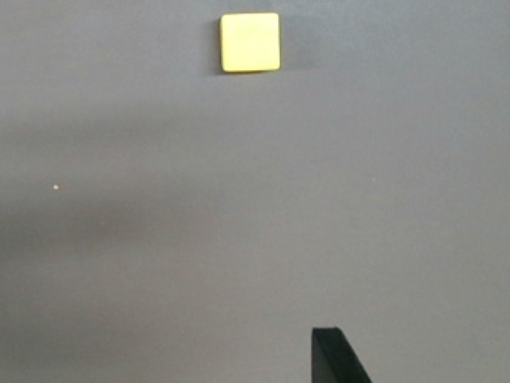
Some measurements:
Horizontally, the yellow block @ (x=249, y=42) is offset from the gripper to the right.
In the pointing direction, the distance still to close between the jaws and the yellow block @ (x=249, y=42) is 14in.
